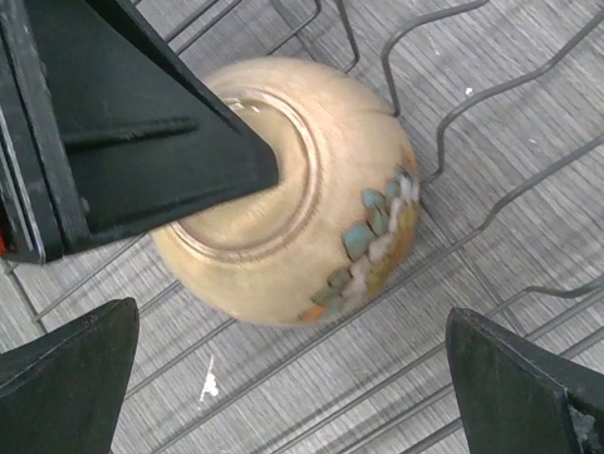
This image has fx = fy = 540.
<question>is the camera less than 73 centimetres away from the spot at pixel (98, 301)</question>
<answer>yes</answer>
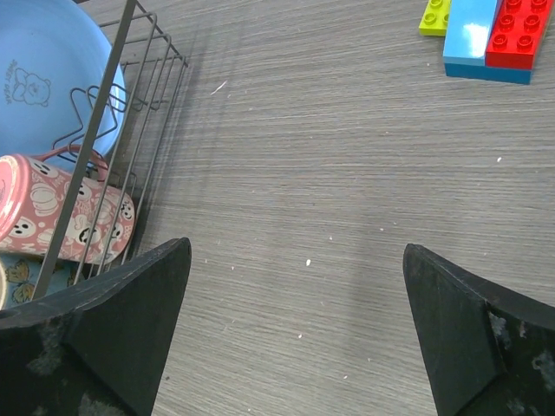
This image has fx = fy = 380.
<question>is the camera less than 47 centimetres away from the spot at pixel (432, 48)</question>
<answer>yes</answer>
